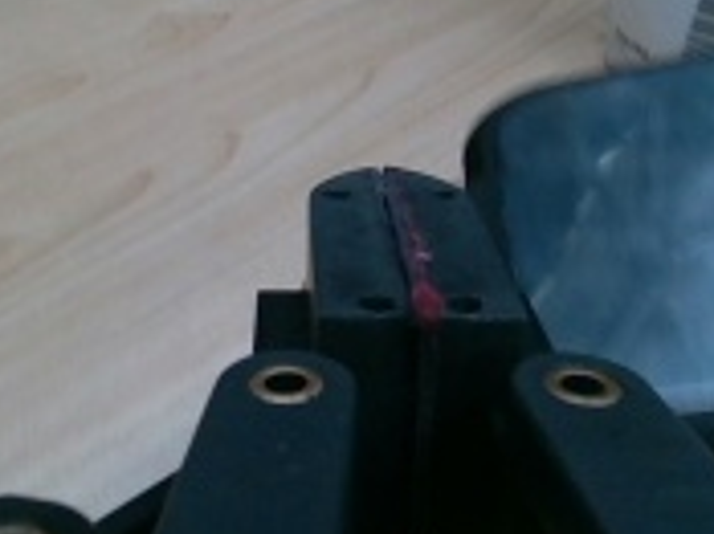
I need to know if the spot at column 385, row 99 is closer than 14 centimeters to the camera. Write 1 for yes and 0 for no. 0
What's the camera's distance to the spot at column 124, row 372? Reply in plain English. The spot at column 124, row 372 lies at roughly 21.4 centimeters from the camera.
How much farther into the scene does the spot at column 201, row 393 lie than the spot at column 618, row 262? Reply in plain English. The depth of the spot at column 201, row 393 minus the depth of the spot at column 618, row 262 comes out to 9.6 centimeters.
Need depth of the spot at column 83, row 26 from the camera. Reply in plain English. The camera's distance to the spot at column 83, row 26 comes out to 31.9 centimeters.
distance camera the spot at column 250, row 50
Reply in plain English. Relative to the camera, the spot at column 250, row 50 sits at a depth of 32.0 centimeters.
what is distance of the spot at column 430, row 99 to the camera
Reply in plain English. The camera's distance to the spot at column 430, row 99 comes out to 31.2 centimeters.
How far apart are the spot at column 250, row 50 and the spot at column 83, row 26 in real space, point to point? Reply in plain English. A string stretched from the spot at column 250, row 50 to the spot at column 83, row 26 would measure 6.4 centimeters.
